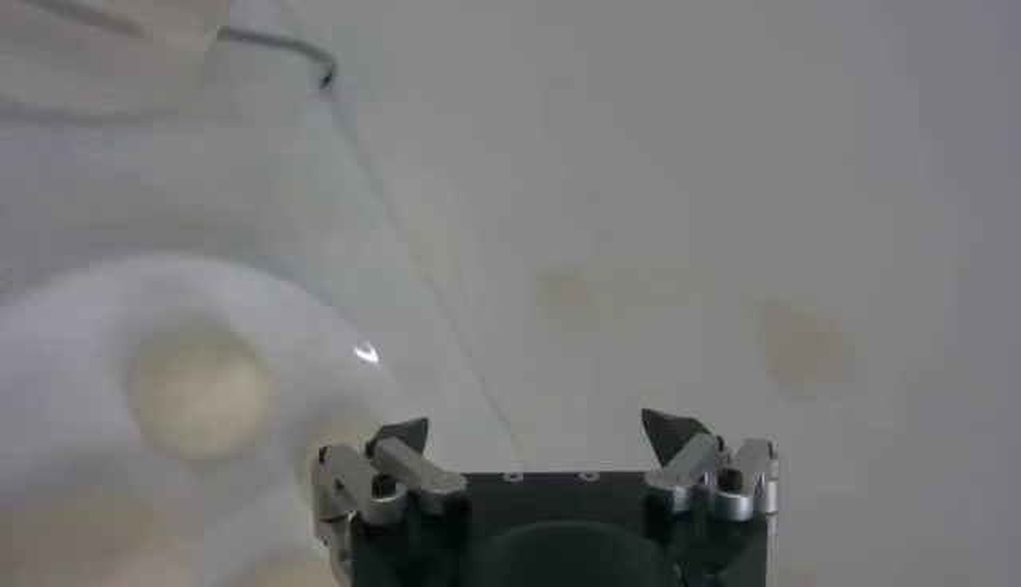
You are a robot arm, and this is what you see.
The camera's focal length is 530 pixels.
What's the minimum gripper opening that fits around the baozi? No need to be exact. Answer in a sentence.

To fit around the baozi, the fingers should spread 10 centimetres.

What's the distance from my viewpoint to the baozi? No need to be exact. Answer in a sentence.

The z-distance from the camera to the baozi is 34 centimetres.

